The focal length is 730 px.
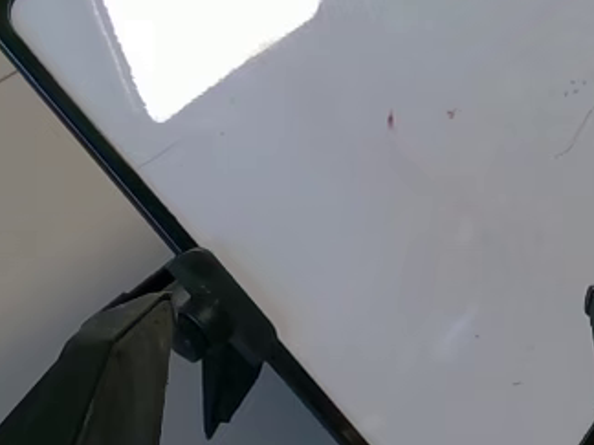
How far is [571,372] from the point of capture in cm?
13.2

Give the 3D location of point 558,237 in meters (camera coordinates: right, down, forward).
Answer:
(0.052, 0.003, 0.141)

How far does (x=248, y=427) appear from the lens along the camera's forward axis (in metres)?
0.194

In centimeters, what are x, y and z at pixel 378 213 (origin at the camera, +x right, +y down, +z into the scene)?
(1.4, -0.1, 12.6)

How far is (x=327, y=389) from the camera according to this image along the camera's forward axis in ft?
0.368

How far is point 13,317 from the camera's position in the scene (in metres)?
0.242

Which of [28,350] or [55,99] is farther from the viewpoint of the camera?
[28,350]

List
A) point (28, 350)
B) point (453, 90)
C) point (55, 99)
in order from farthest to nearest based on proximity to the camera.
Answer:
point (28, 350) > point (453, 90) > point (55, 99)

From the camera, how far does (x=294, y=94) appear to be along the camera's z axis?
12.7 cm

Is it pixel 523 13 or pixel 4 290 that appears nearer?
pixel 523 13

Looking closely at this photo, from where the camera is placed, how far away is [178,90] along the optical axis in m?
0.119

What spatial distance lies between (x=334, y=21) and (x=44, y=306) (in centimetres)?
15.3

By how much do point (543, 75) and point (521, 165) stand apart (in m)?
0.022

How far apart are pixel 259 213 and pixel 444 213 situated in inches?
1.41

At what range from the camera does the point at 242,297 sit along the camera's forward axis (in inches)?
4.28

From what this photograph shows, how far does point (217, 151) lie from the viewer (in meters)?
0.118

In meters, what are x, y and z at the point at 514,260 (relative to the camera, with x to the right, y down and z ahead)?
(0.041, 0.007, 0.135)

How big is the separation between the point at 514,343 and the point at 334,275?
3.7 centimetres

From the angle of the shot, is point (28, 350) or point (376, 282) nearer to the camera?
point (376, 282)

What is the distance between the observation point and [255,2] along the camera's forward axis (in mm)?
130

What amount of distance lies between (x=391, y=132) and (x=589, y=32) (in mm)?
61

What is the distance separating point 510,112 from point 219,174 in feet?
0.208

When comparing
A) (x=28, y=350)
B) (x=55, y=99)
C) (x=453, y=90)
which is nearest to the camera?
(x=55, y=99)
